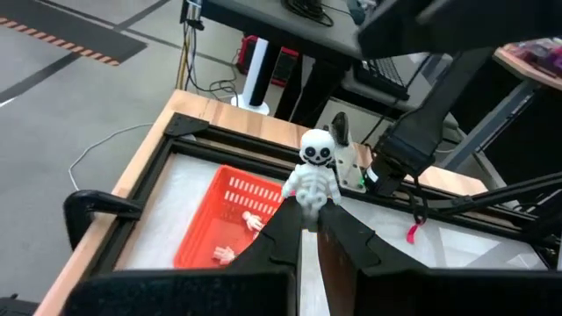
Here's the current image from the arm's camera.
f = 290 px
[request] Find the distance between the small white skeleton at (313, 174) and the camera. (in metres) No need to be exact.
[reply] It's roughly 0.10 m from the lens.
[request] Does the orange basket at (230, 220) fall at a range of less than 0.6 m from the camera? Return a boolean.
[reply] true
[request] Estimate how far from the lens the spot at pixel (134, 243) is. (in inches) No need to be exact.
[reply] That's 12 in.
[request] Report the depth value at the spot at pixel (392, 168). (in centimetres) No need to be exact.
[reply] I'd say 47 cm.
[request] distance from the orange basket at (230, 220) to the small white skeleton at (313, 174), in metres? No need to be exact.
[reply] About 0.29 m.
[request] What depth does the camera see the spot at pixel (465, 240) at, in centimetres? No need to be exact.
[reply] Maybe 51 cm.
